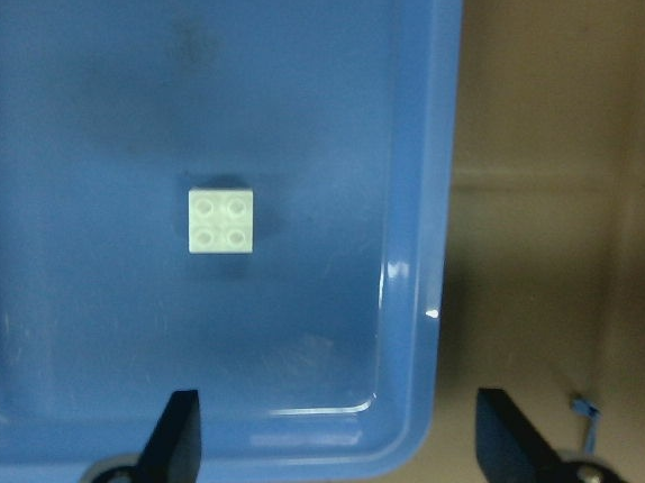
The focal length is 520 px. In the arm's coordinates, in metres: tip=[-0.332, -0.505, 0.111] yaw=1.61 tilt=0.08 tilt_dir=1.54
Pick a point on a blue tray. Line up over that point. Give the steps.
Blue tray: at (116, 79)
Where the gripper would land: (304, 289)
Gap right in the image ≈ -0.095 m
Gap up in the image ≈ 0.116 m
Image right, in the arm's axes = (cos(yaw), sin(yaw)) = (cos(1.61), sin(1.61)) = (-0.039, 0.999)
Image up, in the arm's axes = (-sin(yaw), cos(yaw)) = (-0.999, -0.039)
Move = gap right · image right + gap up · image up = -0.095 · (-0.039, 0.999) + 0.116 · (-0.999, -0.039) = (-0.112, -0.099) m
Target = tip + move = (-0.332, -0.505) + (-0.112, -0.099) = (-0.444, -0.604) m
Length of the move = √((-0.112)² + (-0.099)²) = 0.149 m
Lined up before the move (within 0.02 m)? 0.149 ≥ 0.02, so no
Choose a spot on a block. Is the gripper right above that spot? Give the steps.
Block: at (219, 212)
Where the gripper would land: (304, 289)
Gap right in the image ≈ -0.044 m
Gap up in the image ≈ 0.048 m
Image right, in the arm's axes = (cos(yaw), sin(yaw)) = (cos(1.61), sin(1.61)) = (-0.039, 0.999)
Image up, in the arm's axes = (-sin(yaw), cos(yaw)) = (-0.999, -0.039)
Move = gap right · image right + gap up · image up = -0.044 · (-0.039, 0.999) + 0.048 · (-0.999, -0.039) = (-0.046, -0.046) m
Target = tip + move = (-0.332, -0.505) + (-0.046, -0.046) = (-0.378, -0.551) m
Length of the move = √((-0.046)² + (-0.046)²) = 0.065 m
Lined up (within 0.02 m)? 0.065 ≥ 0.02, so no
